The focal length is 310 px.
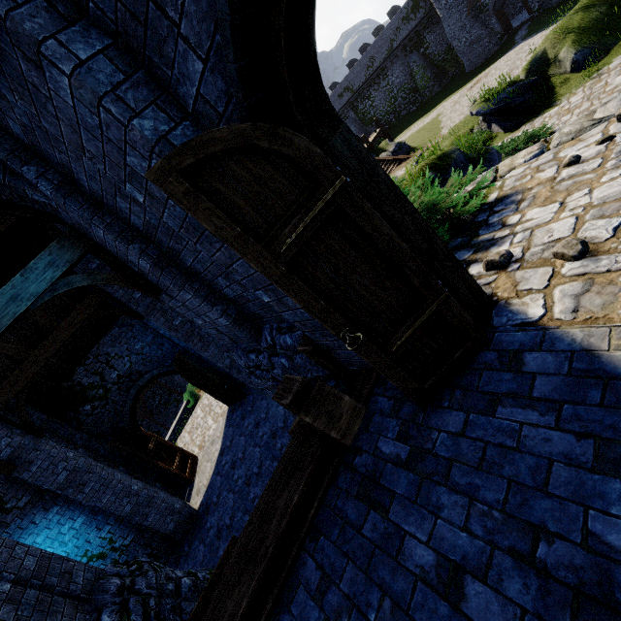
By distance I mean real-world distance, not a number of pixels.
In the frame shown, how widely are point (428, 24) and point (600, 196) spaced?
4974 cm

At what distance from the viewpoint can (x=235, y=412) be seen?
1355 centimetres

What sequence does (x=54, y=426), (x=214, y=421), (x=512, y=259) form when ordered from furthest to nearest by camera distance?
(x=214, y=421) → (x=54, y=426) → (x=512, y=259)

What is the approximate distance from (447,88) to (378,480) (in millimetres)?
48999

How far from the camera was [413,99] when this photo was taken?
45.2 m

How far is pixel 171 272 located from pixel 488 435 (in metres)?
4.51

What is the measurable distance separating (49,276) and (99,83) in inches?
163

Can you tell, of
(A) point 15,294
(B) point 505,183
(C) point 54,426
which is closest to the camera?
(B) point 505,183

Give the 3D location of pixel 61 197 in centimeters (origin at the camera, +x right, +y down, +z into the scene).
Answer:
(-334, -152, 416)

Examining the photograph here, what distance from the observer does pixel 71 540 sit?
889 cm

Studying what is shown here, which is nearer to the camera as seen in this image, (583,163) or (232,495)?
(583,163)

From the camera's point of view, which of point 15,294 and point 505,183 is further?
point 15,294

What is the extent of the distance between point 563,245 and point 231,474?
11.1 metres

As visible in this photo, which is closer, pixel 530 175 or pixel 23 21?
pixel 23 21

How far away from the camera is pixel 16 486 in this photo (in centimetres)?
843

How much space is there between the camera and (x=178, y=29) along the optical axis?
1.71m

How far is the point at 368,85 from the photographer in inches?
1842

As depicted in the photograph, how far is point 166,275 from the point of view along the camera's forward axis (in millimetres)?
4734

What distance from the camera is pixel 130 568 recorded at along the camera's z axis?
5.63 metres

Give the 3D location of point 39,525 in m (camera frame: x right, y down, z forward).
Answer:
(-7.50, 5.94, 8.59)

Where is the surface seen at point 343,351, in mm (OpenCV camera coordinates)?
(375, 462, 3479)

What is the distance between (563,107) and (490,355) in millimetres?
15040

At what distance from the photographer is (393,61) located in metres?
42.7
